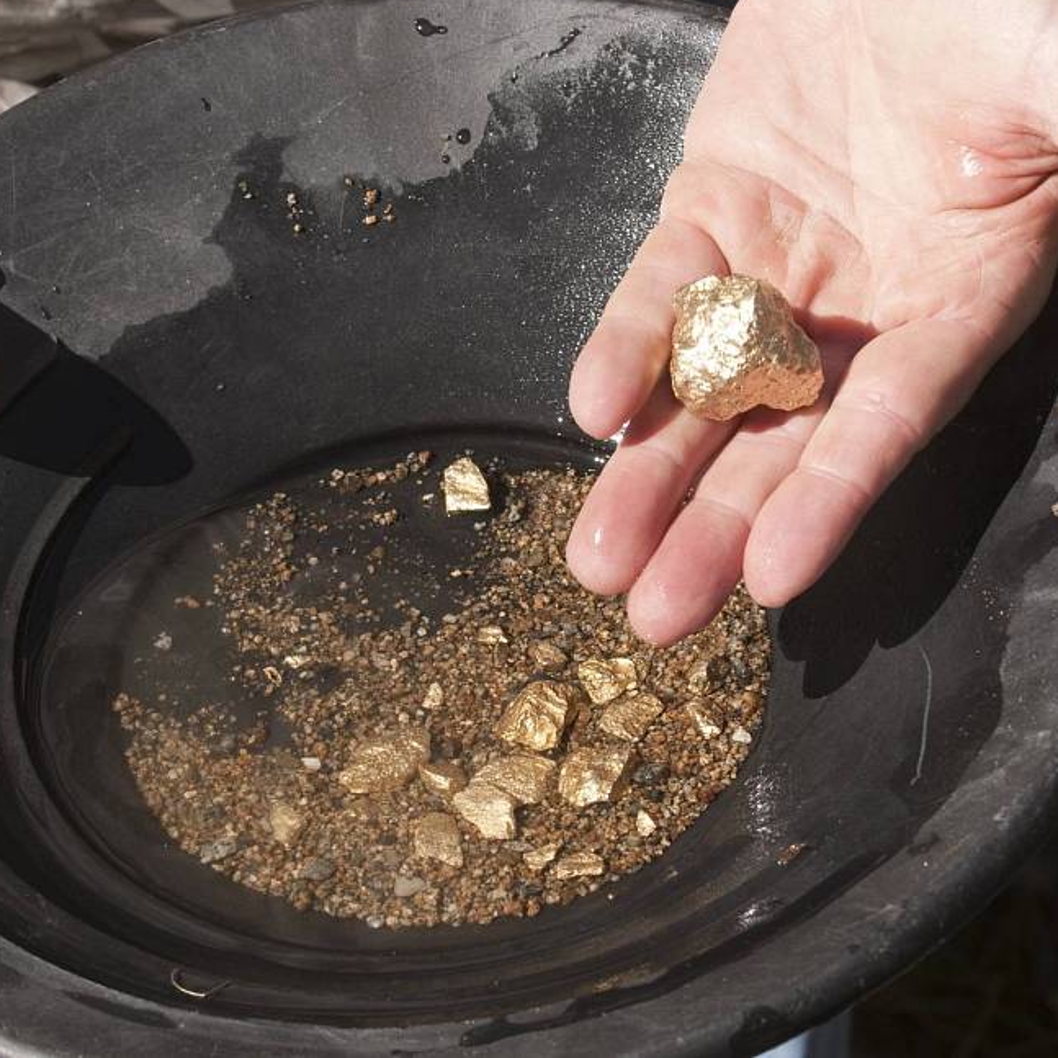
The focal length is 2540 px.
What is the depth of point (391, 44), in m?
0.60
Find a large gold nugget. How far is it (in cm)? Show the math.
Pixel: (739, 350)
Edge pixels: (672, 303), (818, 396)
Size in pixels = sqrt((818 - 672)**2 + (396 - 303)**2) = 173 px
True size ~ 3.7 cm
Depth = focal length * true size / size in pixels = 2540 * 3.7 / 173 = 54.3 cm
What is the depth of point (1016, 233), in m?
0.55
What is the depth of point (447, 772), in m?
0.54
